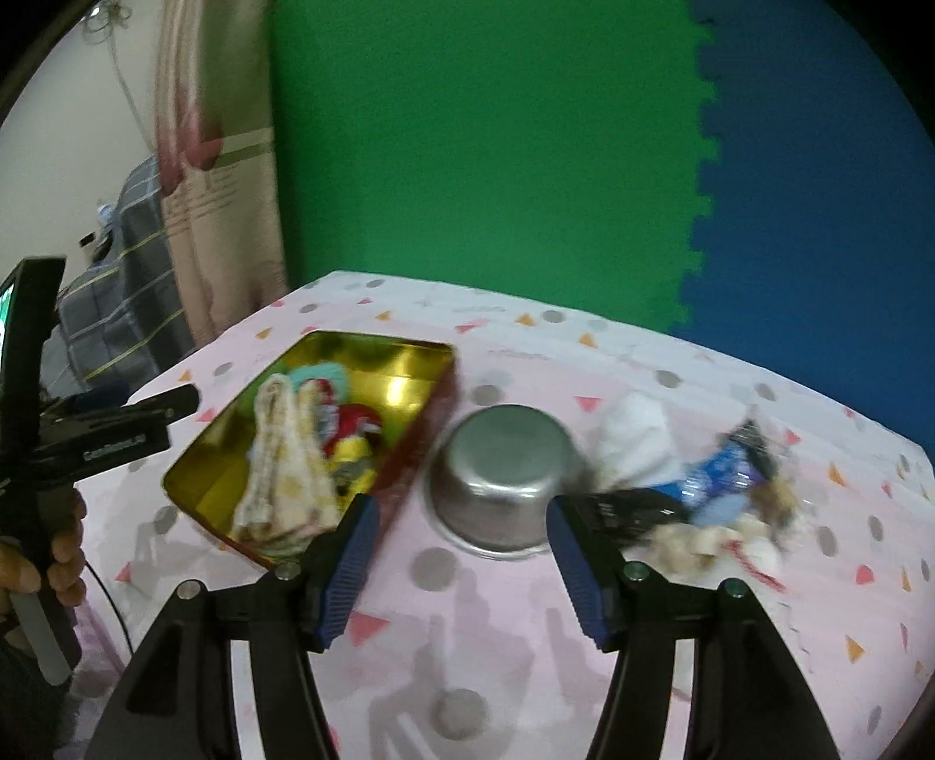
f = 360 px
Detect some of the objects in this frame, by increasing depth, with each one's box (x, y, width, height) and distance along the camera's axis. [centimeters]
1. beige cloth: [647, 513, 135, 72]; 16.3 cm
2. blue snack wrapper: [653, 441, 112, 71]; 19.1 cm
3. beige cloth: [231, 374, 110, 184]; 20.6 cm
4. upside-down metal bowl: [427, 405, 156, 154]; 21.8 cm
5. white cloth: [594, 392, 90, 100]; 22.1 cm
6. teal cloth: [288, 362, 61, 43]; 34.3 cm
7. gold box: [163, 331, 296, 237]; 35.5 cm

